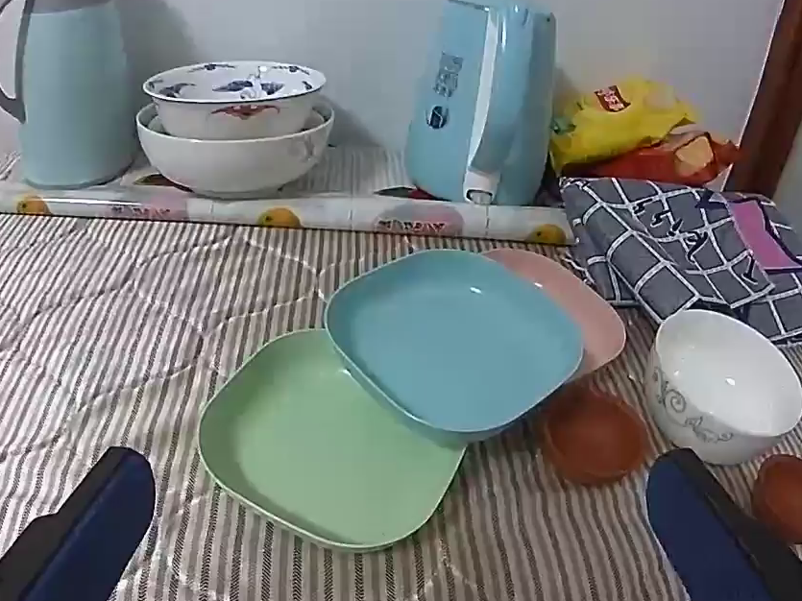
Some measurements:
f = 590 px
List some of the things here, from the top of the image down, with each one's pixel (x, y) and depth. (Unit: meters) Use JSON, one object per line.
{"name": "white bowl", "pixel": [230, 100], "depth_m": 0.599}
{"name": "yellow snack bag", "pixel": [629, 114], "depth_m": 0.593}
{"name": "white bowl", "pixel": [237, 168], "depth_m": 0.484}
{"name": "pink plate", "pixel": [603, 331], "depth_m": 0.432}
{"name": "blue square plate", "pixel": [462, 346], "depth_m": 0.372}
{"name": "green square plate", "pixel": [292, 434], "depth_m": 0.341}
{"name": "small brown bowl", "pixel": [590, 437], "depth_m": 0.359}

